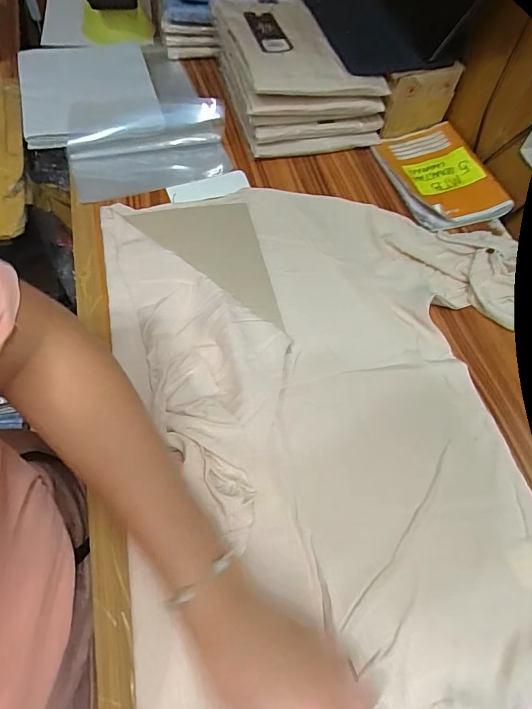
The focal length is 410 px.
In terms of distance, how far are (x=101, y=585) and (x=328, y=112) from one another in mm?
673

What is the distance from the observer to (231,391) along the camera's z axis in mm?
436

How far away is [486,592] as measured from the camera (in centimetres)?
37.7

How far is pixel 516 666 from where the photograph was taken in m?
0.34

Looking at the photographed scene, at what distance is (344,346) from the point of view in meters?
0.50

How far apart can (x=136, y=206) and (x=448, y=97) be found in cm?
52.3

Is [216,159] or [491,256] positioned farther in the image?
[216,159]

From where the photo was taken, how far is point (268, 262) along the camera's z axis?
1.827ft

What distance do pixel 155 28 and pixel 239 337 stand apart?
0.76 m

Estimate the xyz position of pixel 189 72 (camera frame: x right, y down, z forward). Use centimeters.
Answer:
(-15.0, -55.3, 80.7)

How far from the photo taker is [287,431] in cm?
43.4

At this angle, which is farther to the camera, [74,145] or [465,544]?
[74,145]

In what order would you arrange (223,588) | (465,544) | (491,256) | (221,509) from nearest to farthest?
(223,588)
(221,509)
(465,544)
(491,256)

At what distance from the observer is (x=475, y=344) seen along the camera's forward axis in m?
0.54

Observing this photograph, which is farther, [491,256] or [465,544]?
[491,256]

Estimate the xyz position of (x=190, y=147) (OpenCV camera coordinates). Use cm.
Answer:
(-12.0, -32.9, 65.4)

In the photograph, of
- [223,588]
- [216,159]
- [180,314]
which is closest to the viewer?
[223,588]

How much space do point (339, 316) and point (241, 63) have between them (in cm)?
41.7

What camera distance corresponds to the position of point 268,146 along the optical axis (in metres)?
0.65

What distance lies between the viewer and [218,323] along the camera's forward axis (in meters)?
0.46

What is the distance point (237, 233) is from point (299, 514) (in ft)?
1.24

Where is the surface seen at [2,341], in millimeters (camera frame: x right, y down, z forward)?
(-149, -7, 234)

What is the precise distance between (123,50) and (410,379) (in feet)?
2.53
